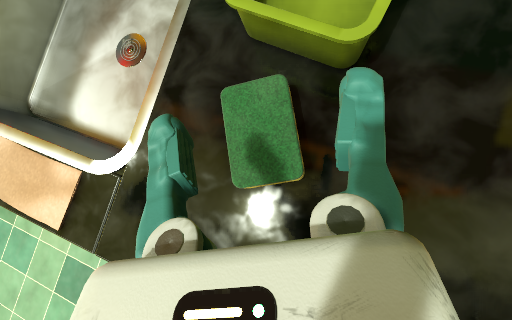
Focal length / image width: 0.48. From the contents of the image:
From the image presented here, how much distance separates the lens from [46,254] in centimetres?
132.0

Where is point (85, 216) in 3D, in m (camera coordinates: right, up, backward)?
(-0.188, -0.062, -0.278)

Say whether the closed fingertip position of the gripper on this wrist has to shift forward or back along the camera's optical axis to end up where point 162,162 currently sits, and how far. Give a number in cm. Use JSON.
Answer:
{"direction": "back", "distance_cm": 1.8}

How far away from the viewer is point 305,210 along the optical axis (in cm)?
22.6

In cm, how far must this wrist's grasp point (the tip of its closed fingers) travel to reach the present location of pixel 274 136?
8.7

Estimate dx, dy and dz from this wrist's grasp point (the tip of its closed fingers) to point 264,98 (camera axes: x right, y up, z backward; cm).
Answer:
(0.6, 2.8, -9.1)

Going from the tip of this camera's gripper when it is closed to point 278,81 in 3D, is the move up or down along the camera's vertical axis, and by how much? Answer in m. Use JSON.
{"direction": "up", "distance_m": 0.042}

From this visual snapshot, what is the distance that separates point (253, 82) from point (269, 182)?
8.6 centimetres

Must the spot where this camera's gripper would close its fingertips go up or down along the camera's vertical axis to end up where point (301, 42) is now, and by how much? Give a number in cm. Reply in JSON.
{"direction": "up", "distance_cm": 7.6}

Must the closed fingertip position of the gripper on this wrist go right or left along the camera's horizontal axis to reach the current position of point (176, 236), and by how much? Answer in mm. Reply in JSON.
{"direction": "left", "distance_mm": 25}

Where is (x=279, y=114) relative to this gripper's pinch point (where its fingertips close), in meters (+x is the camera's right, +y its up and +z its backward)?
(0.018, 0.014, -0.087)

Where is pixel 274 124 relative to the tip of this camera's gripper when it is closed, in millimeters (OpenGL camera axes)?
(14, 6, -87)

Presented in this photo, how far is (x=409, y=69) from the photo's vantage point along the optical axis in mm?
219

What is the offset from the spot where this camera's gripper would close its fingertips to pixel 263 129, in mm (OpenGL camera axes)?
(5, 2, -89)

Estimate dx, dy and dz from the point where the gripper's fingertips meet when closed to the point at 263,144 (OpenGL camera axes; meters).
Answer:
(0.005, -0.011, -0.087)

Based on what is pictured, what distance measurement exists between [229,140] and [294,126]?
5.6 centimetres

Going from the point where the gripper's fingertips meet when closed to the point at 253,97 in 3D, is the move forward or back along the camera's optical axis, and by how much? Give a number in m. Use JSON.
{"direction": "forward", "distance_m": 0.094}

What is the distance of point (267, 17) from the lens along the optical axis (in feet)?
0.625

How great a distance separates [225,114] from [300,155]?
7.4 cm

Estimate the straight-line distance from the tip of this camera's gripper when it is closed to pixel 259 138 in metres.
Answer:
0.089
